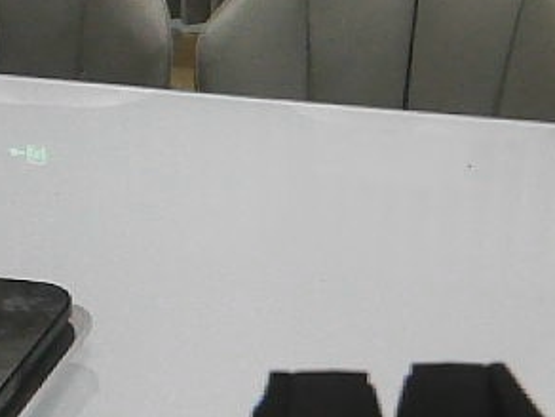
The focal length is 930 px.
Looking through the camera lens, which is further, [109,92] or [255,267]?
[109,92]

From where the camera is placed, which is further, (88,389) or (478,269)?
(478,269)

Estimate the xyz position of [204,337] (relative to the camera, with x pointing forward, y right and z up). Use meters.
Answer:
(0.496, -0.038, -0.067)

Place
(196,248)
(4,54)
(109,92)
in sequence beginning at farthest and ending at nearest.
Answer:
(4,54) > (109,92) > (196,248)

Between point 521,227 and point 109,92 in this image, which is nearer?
point 521,227

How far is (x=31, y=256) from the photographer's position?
580mm

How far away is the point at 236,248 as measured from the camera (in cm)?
59.6

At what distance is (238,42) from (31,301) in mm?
676

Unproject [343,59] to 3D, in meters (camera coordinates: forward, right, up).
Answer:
(1.140, 0.080, 0.182)

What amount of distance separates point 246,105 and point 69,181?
0.224 m

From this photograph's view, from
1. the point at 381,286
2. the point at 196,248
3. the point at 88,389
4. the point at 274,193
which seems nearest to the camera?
the point at 88,389

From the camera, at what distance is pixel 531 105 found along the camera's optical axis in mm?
1038

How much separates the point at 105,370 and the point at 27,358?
2.34 inches

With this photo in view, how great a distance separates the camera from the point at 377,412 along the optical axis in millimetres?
117

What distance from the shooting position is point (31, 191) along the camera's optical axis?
2.201 ft

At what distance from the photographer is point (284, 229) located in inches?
24.45

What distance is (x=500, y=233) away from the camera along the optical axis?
625 millimetres

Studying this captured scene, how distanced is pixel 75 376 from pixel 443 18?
77.7 cm

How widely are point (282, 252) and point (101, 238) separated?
11.4 centimetres

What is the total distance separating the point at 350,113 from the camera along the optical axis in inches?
33.57

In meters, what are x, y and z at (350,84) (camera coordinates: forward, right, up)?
(1.145, 0.090, 0.152)

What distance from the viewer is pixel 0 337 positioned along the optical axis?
1.407 feet

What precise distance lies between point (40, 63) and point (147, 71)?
0.611ft
